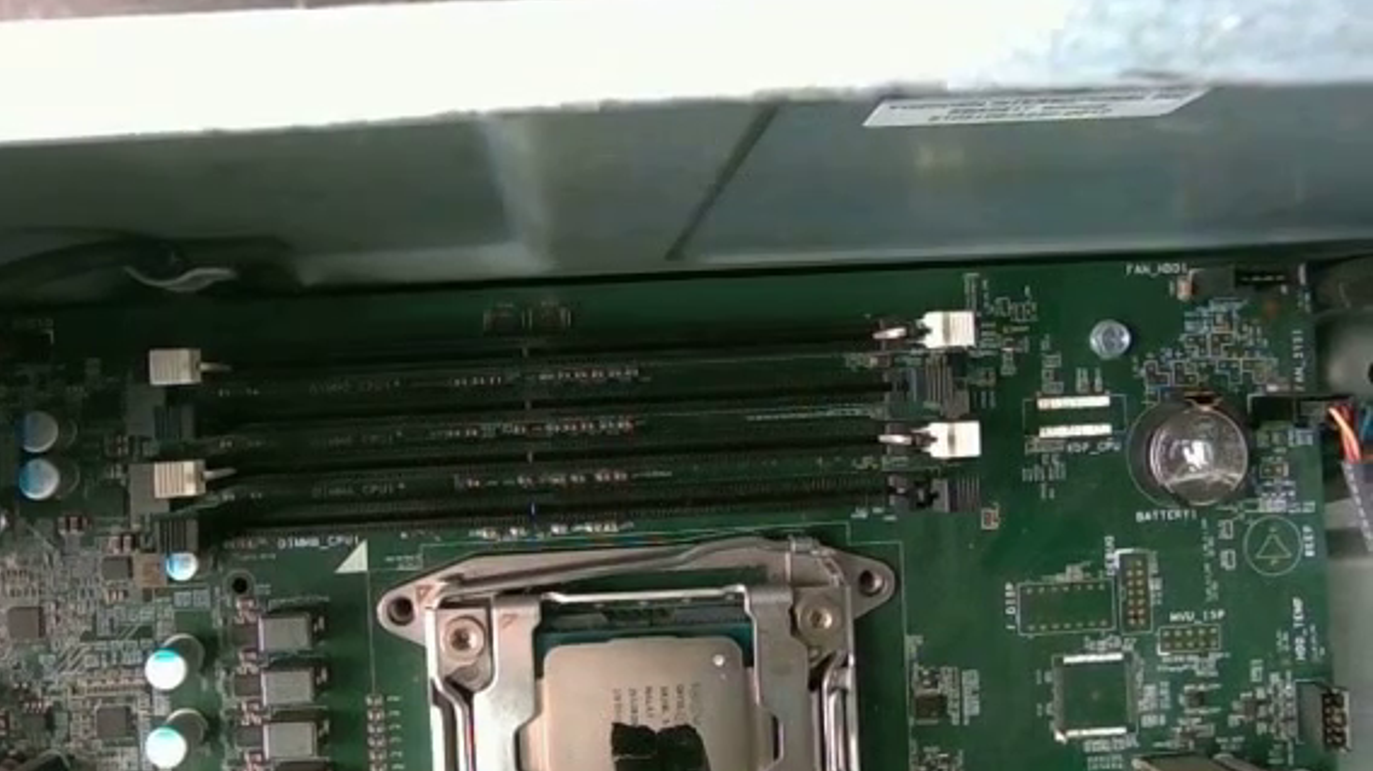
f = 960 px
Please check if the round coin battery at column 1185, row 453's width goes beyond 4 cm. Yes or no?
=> no
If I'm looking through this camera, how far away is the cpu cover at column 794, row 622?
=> ~18.6 cm
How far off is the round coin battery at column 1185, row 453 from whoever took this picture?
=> ~18.9 cm
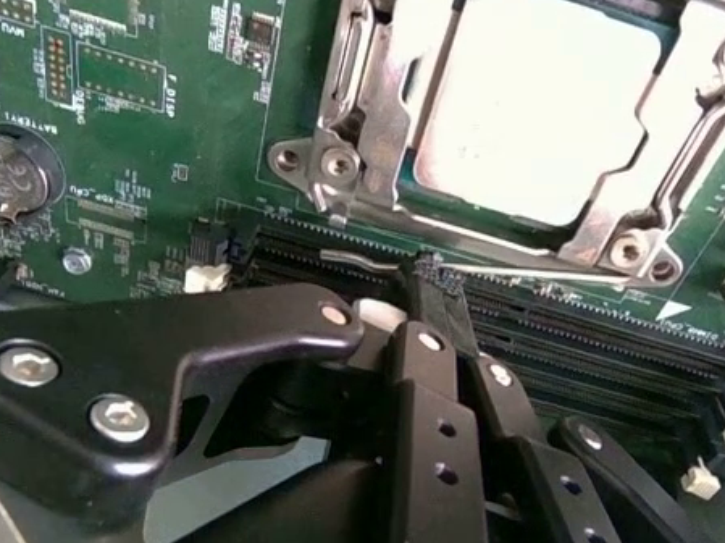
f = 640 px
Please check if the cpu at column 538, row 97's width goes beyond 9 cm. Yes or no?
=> no
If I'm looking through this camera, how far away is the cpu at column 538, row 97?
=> ~12.7 cm
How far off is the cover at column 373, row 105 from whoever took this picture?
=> ~13.3 cm
